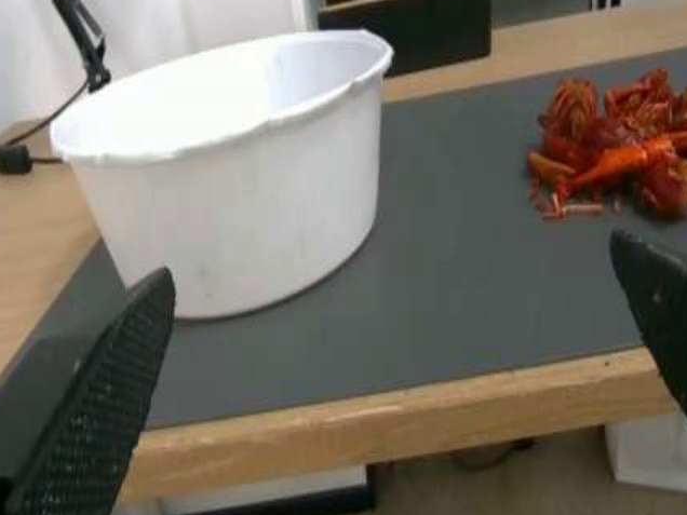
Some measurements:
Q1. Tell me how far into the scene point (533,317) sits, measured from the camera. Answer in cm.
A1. Maybe 27.1 cm.

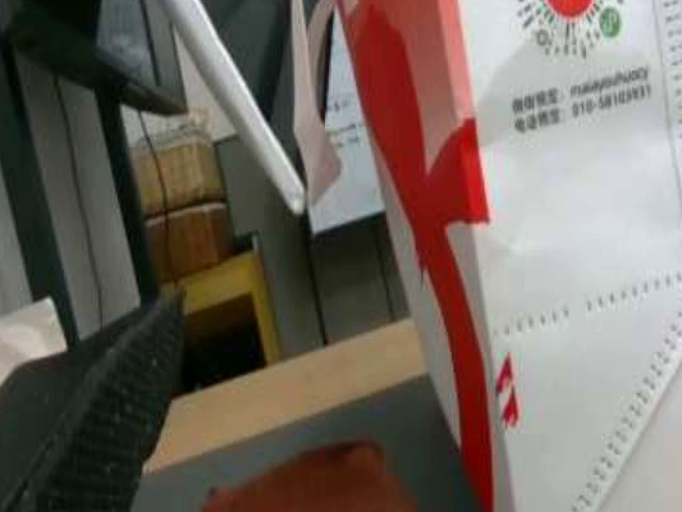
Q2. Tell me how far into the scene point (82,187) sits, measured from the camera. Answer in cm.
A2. Maybe 118.0 cm.

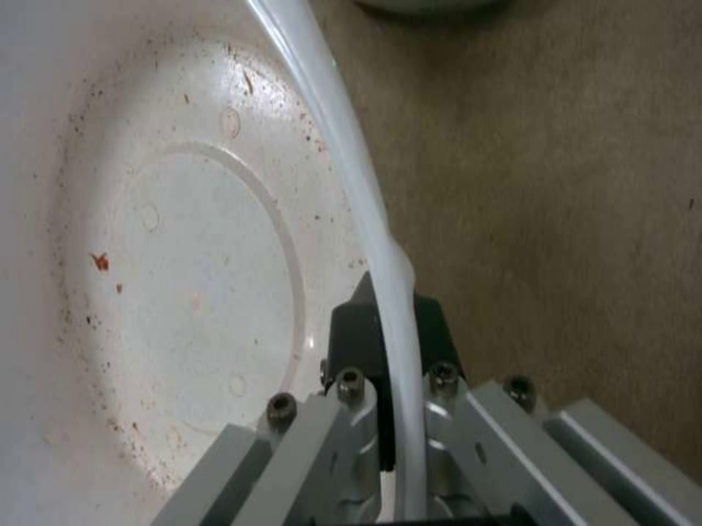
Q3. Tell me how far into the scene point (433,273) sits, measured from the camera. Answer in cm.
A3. Maybe 77.4 cm.

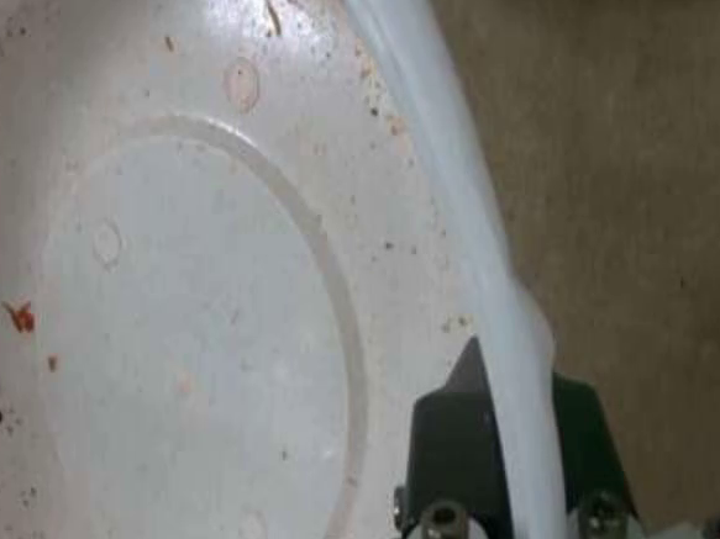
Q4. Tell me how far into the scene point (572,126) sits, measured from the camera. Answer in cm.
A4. Maybe 73.0 cm.

